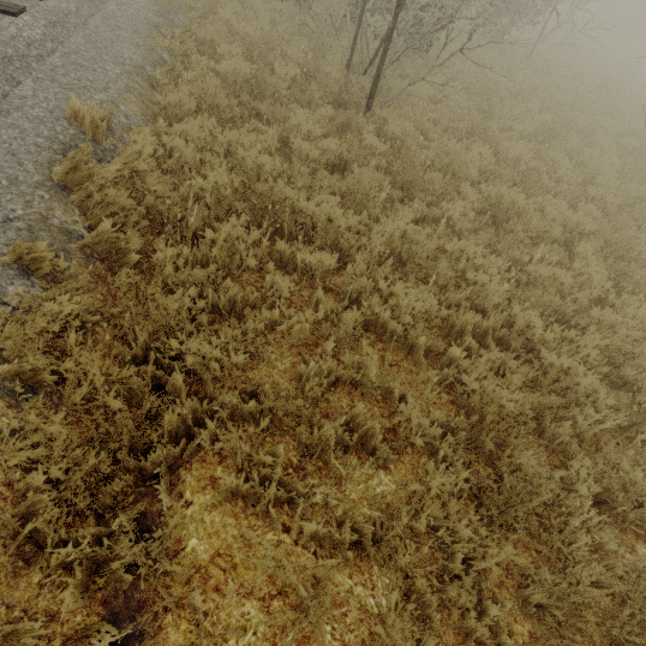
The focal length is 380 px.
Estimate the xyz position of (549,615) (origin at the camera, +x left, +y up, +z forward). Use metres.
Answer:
(-1.60, -2.06, 2.62)

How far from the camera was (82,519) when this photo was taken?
2.54m

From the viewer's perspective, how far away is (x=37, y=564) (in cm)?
219

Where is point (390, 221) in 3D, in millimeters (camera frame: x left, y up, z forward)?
(-905, 1334, 4995)

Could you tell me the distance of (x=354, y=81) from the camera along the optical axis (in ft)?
27.6

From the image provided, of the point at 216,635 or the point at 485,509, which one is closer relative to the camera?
the point at 216,635

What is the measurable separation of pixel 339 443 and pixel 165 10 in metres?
9.59

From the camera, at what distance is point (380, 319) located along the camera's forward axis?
159 inches

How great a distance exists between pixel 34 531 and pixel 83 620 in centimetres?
58

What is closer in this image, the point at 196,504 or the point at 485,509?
the point at 196,504

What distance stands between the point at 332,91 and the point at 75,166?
232 inches

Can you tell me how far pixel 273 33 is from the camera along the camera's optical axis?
8.55 m

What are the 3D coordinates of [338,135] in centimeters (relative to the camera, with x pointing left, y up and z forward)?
(-29, 337, 688)

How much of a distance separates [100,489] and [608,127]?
1689 centimetres

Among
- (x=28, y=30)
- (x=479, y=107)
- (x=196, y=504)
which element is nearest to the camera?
(x=196, y=504)

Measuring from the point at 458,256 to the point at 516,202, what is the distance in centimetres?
211

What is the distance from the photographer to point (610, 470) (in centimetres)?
329

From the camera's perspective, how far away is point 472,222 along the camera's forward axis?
599cm

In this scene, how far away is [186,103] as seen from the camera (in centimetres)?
563

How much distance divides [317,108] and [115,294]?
581cm

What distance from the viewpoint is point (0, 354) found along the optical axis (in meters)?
2.74

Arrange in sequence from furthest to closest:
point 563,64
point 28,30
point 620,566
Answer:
point 563,64, point 28,30, point 620,566

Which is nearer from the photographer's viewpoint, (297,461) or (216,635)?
(216,635)
